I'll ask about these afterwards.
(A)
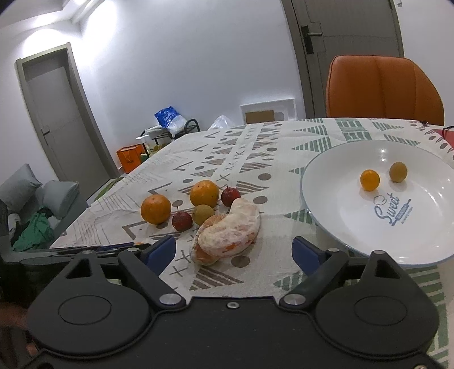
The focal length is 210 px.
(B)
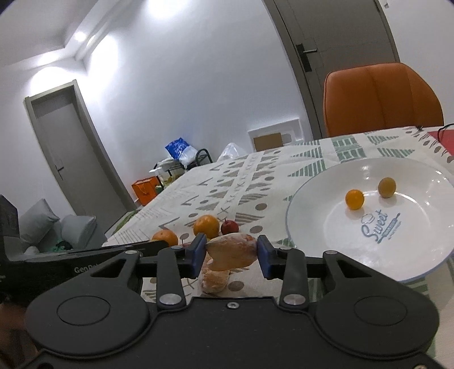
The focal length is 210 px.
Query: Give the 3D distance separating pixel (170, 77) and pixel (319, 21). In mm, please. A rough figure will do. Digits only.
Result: 1417
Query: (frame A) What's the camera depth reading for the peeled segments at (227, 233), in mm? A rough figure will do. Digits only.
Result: 199
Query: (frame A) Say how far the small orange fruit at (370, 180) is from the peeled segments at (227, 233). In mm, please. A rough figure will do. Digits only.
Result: 172
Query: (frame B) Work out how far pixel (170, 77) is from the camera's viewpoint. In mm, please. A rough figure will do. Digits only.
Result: 1769
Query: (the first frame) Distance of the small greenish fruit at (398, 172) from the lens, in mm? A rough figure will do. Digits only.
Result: 201
